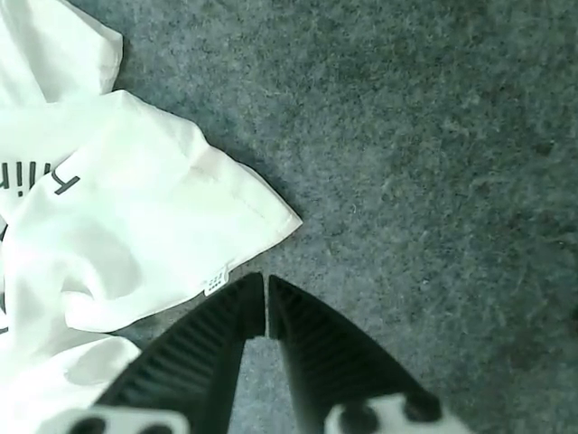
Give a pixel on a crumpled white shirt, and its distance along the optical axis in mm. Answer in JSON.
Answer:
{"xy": [118, 208], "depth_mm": 173}

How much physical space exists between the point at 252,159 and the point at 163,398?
114 millimetres

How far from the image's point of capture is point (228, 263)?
180 millimetres

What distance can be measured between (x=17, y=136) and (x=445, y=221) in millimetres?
184

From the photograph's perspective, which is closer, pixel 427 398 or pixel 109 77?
pixel 427 398

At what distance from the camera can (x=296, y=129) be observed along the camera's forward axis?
175 mm

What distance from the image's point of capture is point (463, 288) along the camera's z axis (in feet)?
0.677

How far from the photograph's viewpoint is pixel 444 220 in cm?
19.4

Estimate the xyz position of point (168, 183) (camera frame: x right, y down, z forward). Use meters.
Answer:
(-0.045, -0.012, 0.166)

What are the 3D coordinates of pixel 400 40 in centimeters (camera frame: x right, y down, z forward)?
(4.6, -6.7, 16.0)

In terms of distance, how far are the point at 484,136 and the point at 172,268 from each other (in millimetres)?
146

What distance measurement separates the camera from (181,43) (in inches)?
6.29

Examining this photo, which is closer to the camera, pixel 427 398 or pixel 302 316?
pixel 427 398

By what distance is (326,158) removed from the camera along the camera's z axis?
0.591 ft

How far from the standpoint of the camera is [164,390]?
8.5cm

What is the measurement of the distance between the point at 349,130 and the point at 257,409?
16.0 cm

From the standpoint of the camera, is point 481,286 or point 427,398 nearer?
point 427,398

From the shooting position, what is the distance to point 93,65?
15.4cm
